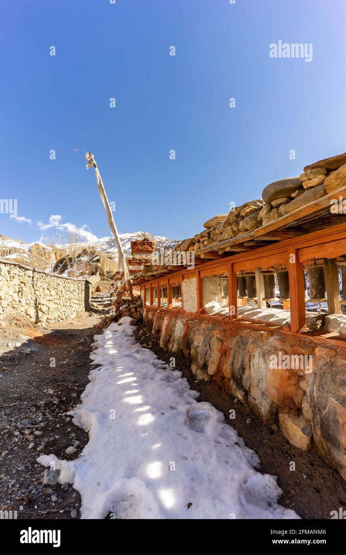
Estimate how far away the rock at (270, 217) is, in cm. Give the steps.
Edges: (262, 221), (277, 212)
Actual span ≈ 24.1 cm
Apparent span = √((277 - 262)² + (221 - 212)²) = 17 px
Focal length ≈ 210 px
Depth = focal length × actual span / apparent span = 210 × 24.1 / 17 = 297.7 cm
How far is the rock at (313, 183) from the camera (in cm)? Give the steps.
Edges: (302, 185), (326, 176)
Actual span ≈ 28.2 cm
Apparent span = √((326 - 302)² + (185 - 176)²) = 26 px
Depth = focal length × actual span / apparent span = 210 × 28.2 / 26 = 227.8 cm
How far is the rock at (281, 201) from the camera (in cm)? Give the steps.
Edges: (271, 206), (289, 198)
Actual span ≈ 25.1 cm
Apparent span = √((289 - 271)² + (206 - 198)²) = 20 px
Depth = focal length × actual span / apparent span = 210 × 25.1 / 20 = 263.6 cm
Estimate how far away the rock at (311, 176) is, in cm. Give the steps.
Edges: (299, 178), (326, 169)
Actual span ≈ 32.1 cm
Apparent span = √((326 - 299)² + (178 - 169)²) = 28 px
Depth = focal length × actual span / apparent span = 210 × 32.1 / 28 = 240.8 cm
